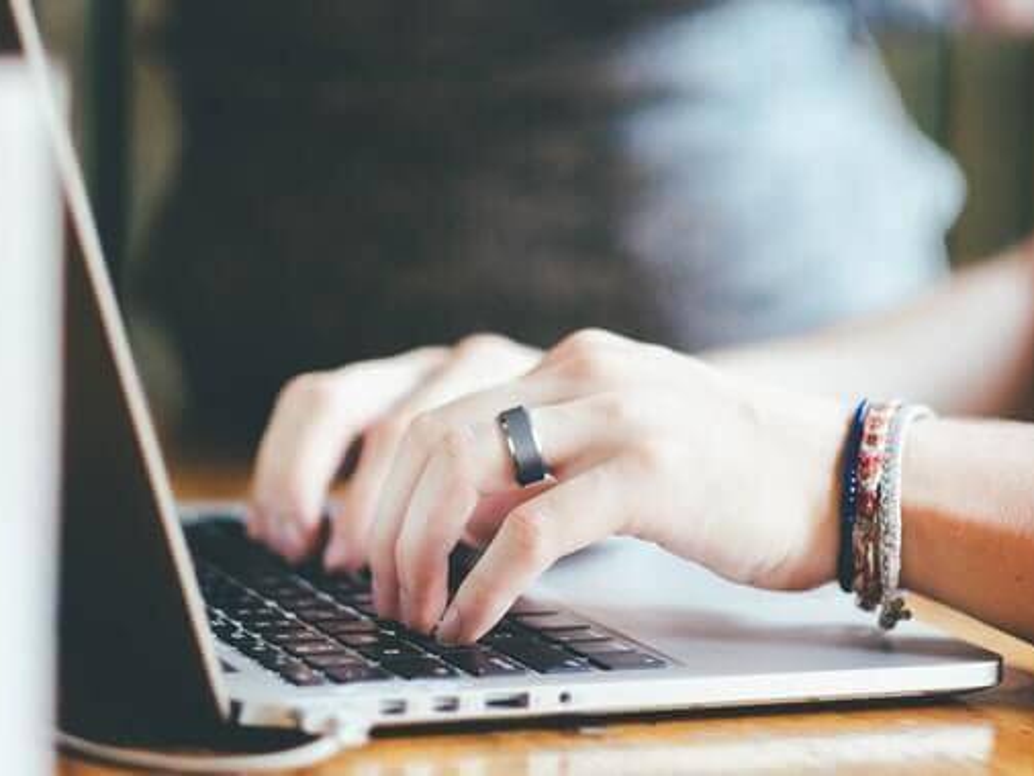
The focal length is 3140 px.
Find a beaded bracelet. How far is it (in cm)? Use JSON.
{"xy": [879, 507], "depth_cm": 93.6}
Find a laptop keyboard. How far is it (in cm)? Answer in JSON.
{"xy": [364, 642], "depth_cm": 86.8}
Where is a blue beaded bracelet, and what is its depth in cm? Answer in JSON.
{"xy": [851, 495], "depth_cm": 94.1}
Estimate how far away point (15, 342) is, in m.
0.609
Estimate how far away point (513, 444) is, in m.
0.895
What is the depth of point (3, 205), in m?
0.604
